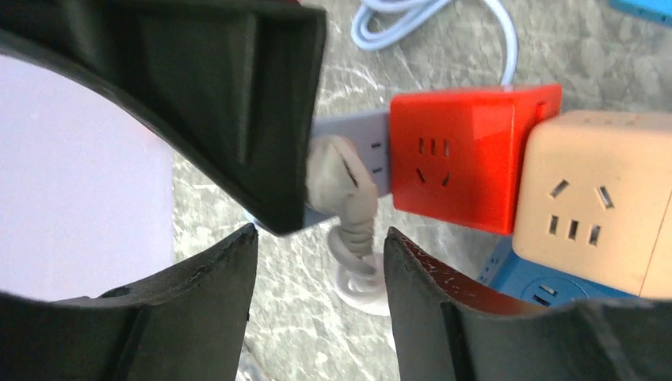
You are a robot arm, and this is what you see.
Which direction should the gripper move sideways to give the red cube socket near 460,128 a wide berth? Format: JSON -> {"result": "left"}
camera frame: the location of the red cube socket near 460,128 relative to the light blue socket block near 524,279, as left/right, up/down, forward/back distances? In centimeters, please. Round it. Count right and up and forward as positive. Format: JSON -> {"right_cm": -4, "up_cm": 7, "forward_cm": -2}
